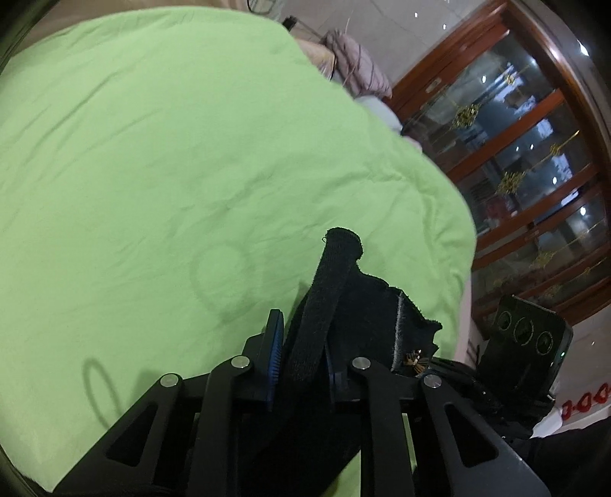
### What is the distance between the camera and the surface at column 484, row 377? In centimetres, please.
15.3 centimetres, roughly.

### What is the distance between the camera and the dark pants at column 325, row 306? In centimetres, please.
10.8 centimetres, roughly.

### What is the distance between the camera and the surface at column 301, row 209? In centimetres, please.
19.7 centimetres, roughly.

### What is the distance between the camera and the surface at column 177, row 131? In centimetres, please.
15.8 centimetres, roughly.

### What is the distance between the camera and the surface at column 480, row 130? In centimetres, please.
118.6 centimetres, roughly.

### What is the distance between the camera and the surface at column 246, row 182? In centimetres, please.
17.8 centimetres, roughly.

